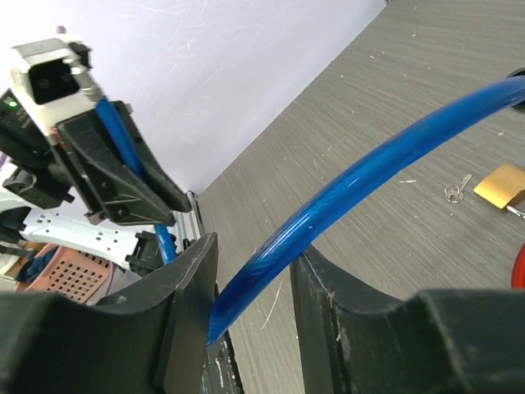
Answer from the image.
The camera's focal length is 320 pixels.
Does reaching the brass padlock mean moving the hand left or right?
Relative to the end effector, the brass padlock falls on the right.
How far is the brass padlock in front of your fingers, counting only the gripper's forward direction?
In the gripper's forward direction, the gap from the tips to the brass padlock measures 16 centimetres.
